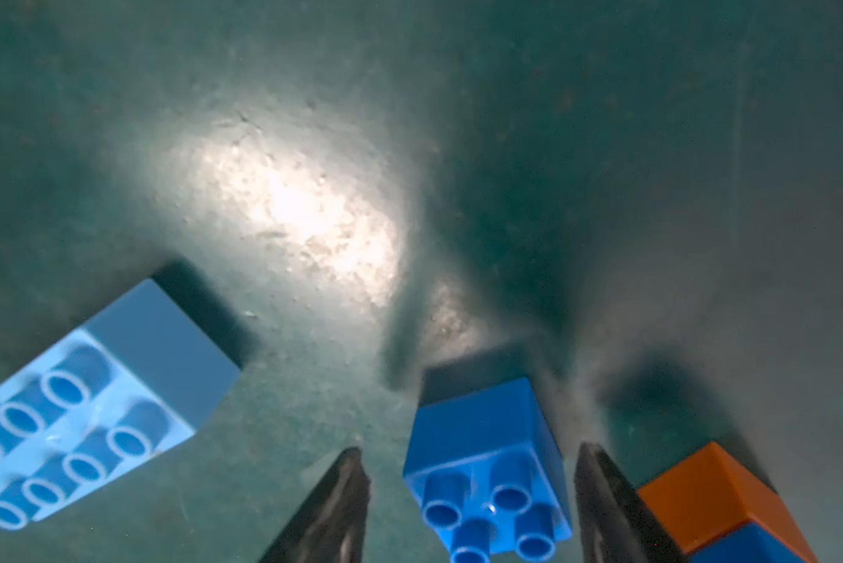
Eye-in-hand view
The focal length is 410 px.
Question: Counting pixel rows from the top of the image, which of the long light-blue studded plastic brick at pixel <117, 394> or the orange brick at pixel <706, 496> has the lower row index?
A. the orange brick
B. the long light-blue studded plastic brick
Answer: B.

Question: Would a coin placed midway between the short blue brick at pixel <481, 473> and the long light-blue studded plastic brick at pixel <117, 394> be on the right of the long light-blue studded plastic brick at pixel <117, 394> in the photo?
A. yes
B. no
Answer: A.

Question: Is the claim 'the long light-blue studded plastic brick at pixel <117, 394> is not on the left side of the photo' correct?
A. no
B. yes
Answer: A.

Question: Shifting the orange brick at pixel <706, 496> which way, right or left in the camera view, would widen the horizontal gap between it and the short blue brick at pixel <481, 473>?
A. right
B. left
Answer: A.

Question: Sweeping a ruler's edge bottom-to-top across the picture, which object does it meet first, the long light-blue studded plastic brick at pixel <117, 394> or the orange brick at pixel <706, 496>?
A. the orange brick
B. the long light-blue studded plastic brick
Answer: A.

